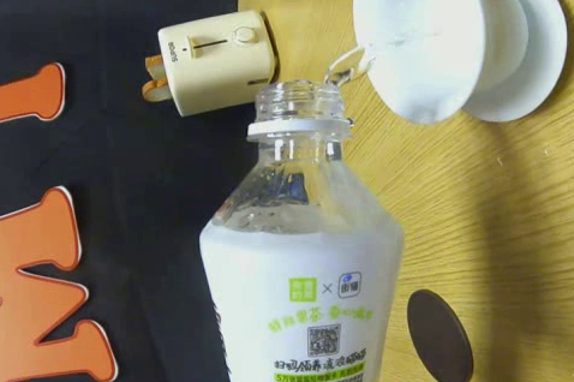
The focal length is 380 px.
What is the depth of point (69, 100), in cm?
51.7
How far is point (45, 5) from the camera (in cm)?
41.9
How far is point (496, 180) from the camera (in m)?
0.159
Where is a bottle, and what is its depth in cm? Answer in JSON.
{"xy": [302, 242], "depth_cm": 8.4}
